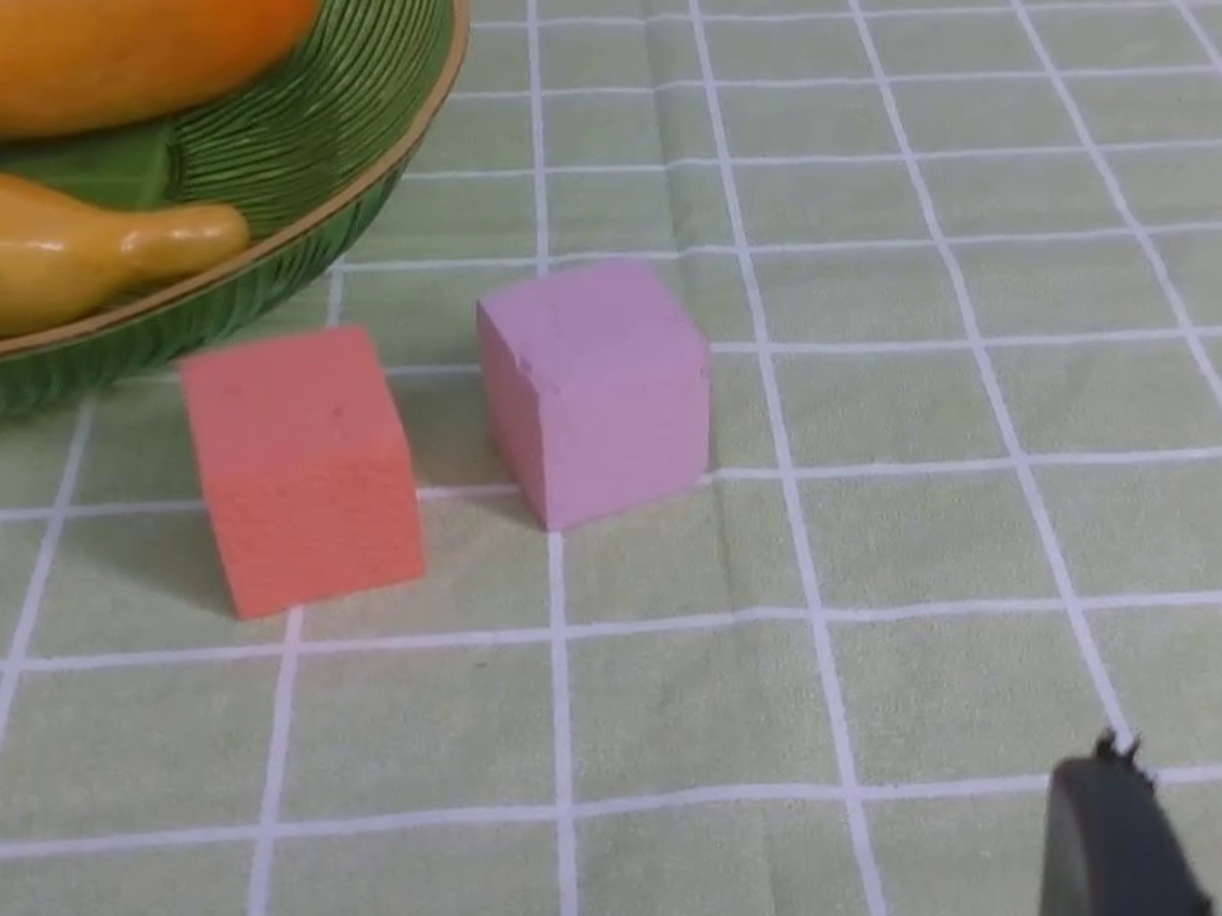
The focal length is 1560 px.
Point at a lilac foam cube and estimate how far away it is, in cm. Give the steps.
Pixel: (588, 337)
Edges: (564, 270), (635, 507)
Apparent span = sqrt((635 - 564)^2 + (507 - 270)^2) = 247 px
Physical span: about 4.8 cm
Distance = focal length * physical span / apparent span = 1560 * 4.8 / 247 = 30.3 cm
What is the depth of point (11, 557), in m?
0.301
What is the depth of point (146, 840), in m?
0.255
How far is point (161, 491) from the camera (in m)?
0.314
